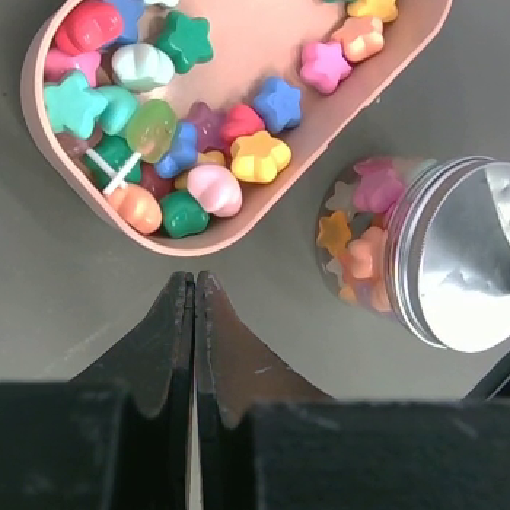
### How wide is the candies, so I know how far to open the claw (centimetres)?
About 2.1 cm.

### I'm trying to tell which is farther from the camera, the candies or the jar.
The jar is the more distant one.

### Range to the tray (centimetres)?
Depth: 24.1 cm.

